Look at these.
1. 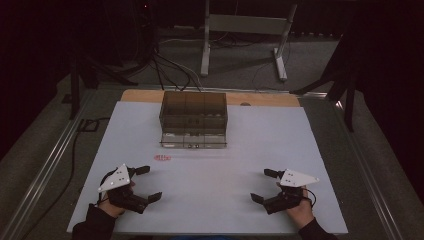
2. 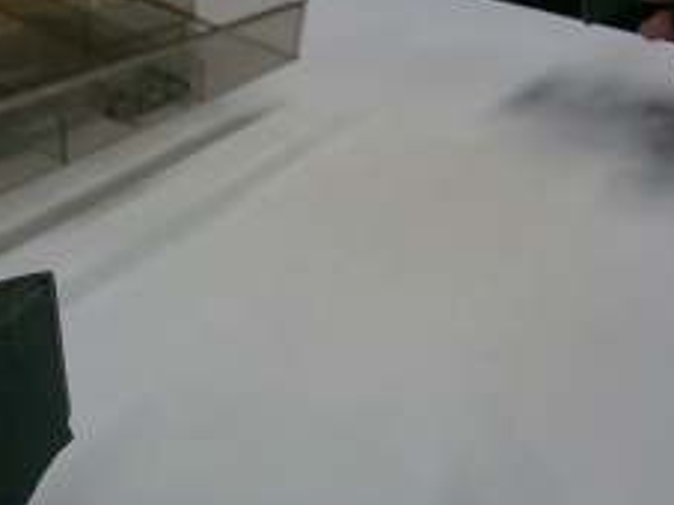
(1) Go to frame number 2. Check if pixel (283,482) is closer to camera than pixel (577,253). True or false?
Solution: True.
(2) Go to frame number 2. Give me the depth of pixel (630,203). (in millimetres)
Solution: 318 mm.
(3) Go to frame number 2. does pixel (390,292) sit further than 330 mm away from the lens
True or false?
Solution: False.
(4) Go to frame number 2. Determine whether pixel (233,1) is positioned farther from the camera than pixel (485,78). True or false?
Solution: False.
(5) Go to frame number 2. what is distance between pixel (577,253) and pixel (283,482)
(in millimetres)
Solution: 168 mm.
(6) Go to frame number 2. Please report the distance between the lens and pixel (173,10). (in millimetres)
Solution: 330 mm.
